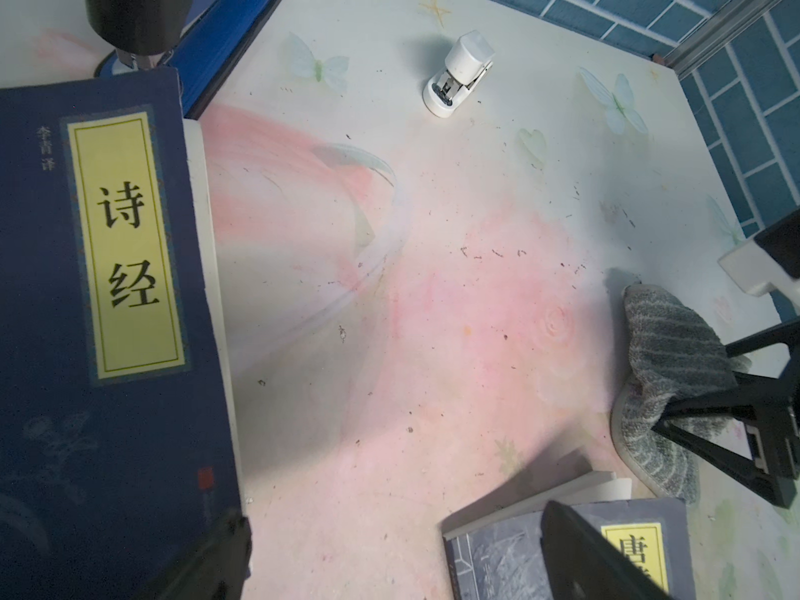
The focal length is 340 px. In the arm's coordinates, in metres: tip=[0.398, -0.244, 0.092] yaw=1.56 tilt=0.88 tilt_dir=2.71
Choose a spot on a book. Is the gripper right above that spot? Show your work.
Book: pixel (80, 453)
Going straight down, the gripper lands at: (326, 481)
Offset right in the image ~ -0.090 m
Offset up in the image ~ 0.015 m
Image right, in the arm's axes = (cos(yaw), sin(yaw)) = (cos(1.56), sin(1.56)) = (0.011, 1.000)
Image up, in the arm's axes = (-sin(yaw), cos(yaw)) = (-1.000, 0.011)
Move = offset right * image right + offset up * image up = -0.090 * (0.011, 1.000) + 0.015 * (-1.000, 0.011) = (-0.016, -0.090) m
Goal = tip + move = (0.398, -0.244) + (-0.016, -0.090) = (0.382, -0.334) m
Distance to move = sqrt((-0.016)**2 + (-0.090)**2) = 0.091 m
Lined up (within 0.02 m)? 0.091 >= 0.02, so no
